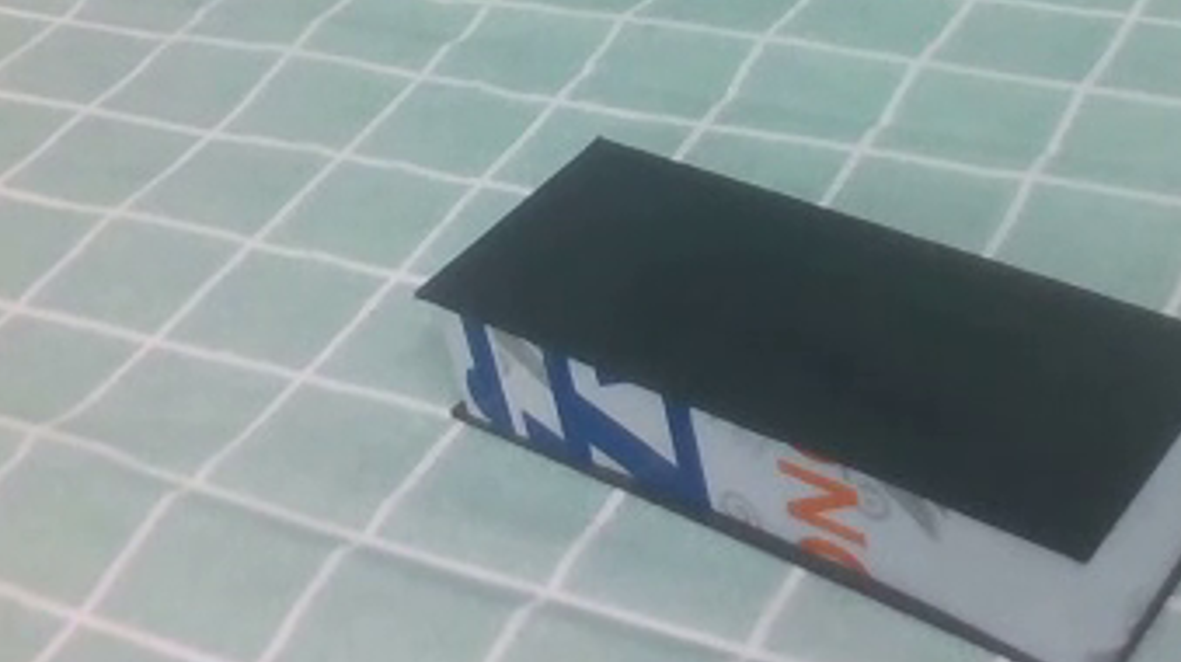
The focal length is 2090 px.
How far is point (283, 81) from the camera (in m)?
0.622
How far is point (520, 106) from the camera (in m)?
0.594
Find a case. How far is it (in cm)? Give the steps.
Position in the image: (837, 395)
Opposite edges: (761, 549), (900, 233)
Span in pixels = √((900 - 761)² + (549 - 233)²) = 345 px
Actual span ≈ 7.4 cm
Distance = focal length × actual span / span in pixels = 2090 × 7.4 / 345 = 44.8 cm
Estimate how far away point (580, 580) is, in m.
0.440
